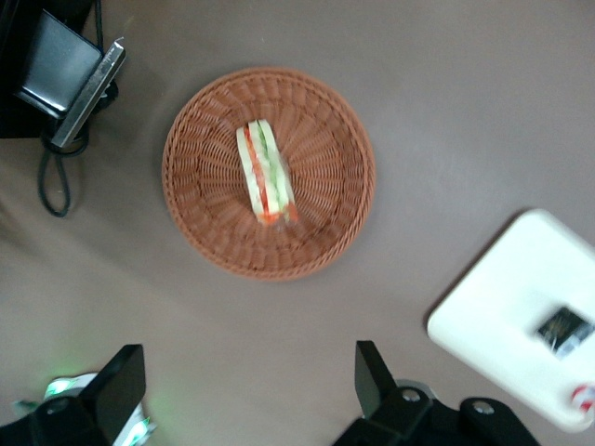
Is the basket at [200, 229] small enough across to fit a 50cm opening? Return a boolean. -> true
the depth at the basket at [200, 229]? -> 53.9cm
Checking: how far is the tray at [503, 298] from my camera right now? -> 59.5cm
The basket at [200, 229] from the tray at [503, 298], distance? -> 50.3cm
